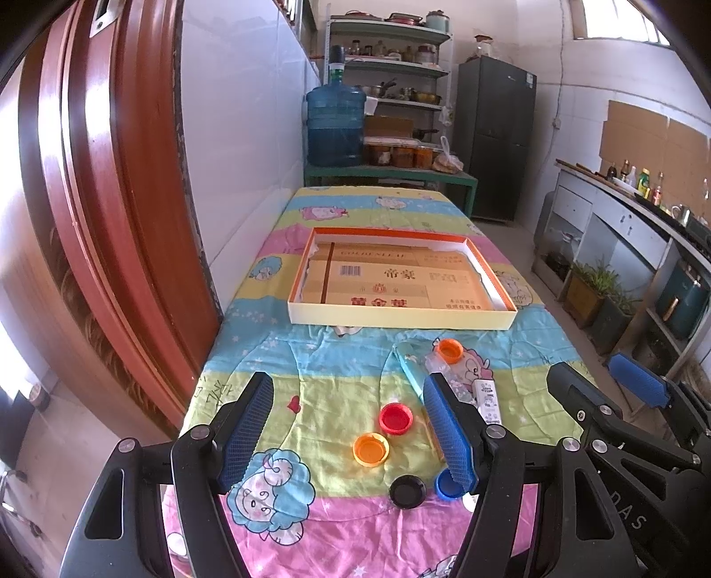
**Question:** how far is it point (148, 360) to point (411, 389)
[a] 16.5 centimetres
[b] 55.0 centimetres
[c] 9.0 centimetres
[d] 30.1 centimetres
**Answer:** [d] 30.1 centimetres

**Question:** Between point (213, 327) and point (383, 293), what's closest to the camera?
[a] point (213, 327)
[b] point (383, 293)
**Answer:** [a] point (213, 327)

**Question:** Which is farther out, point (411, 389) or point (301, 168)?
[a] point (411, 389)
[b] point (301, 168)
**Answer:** [b] point (301, 168)

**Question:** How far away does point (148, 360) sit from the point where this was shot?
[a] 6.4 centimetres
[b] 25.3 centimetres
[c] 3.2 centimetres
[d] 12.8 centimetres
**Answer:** [b] 25.3 centimetres

